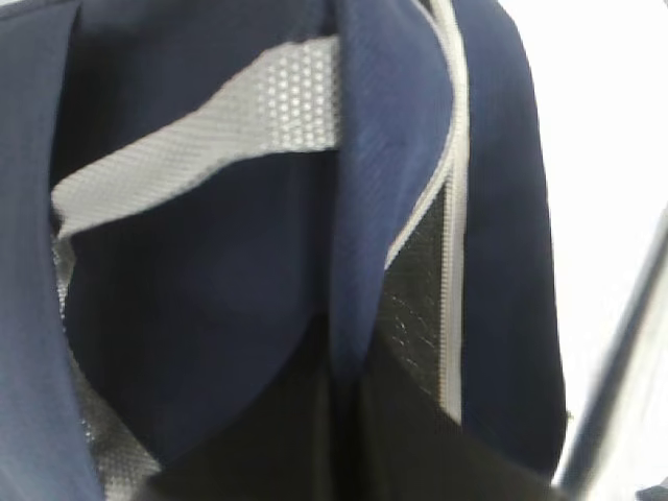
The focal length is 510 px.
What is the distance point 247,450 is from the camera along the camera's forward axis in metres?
0.068

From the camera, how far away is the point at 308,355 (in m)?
0.101

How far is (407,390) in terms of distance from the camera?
87mm

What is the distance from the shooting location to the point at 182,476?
0.062 metres

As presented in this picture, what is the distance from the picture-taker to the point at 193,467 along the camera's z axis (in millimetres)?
64

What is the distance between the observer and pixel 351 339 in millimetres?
101
